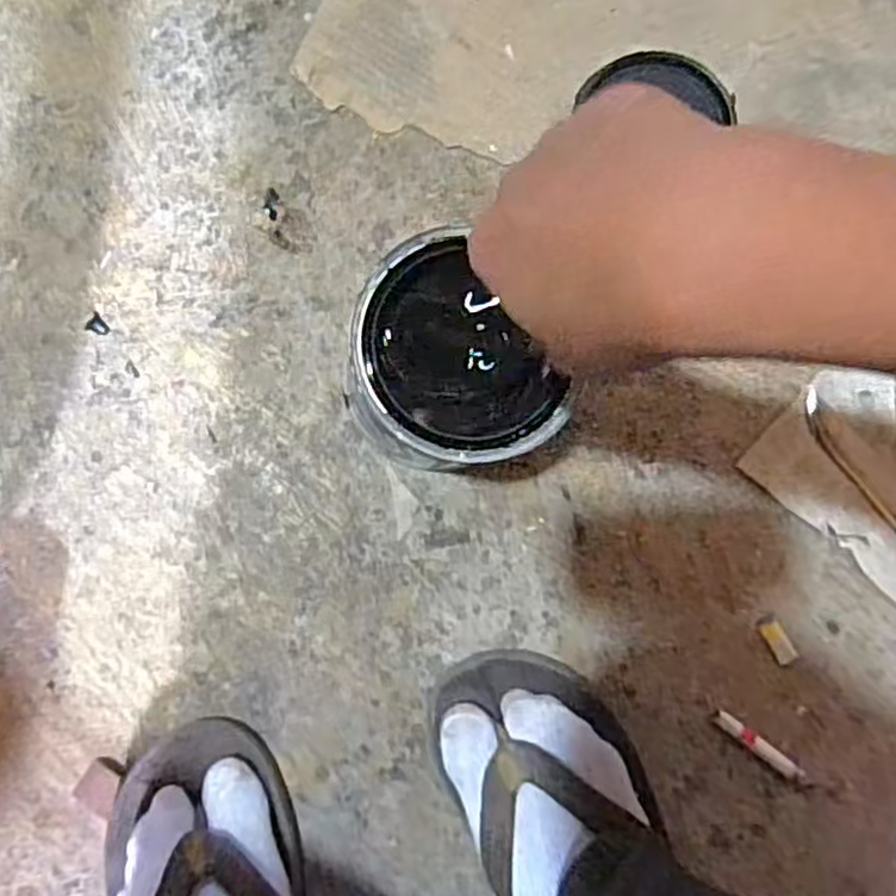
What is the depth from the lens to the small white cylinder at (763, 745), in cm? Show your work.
Edges: (713, 712), (804, 782)
True size across the line of sight ≈ 6.5 cm
Apparent size = sqrt((804 - 713)^2 + (782 - 712)^2) = 115 px
Focal length ≈ 790 px
Distance from the camera = focal length * true size / apparent size = 790 * 6.5 / 115 = 44.7 cm
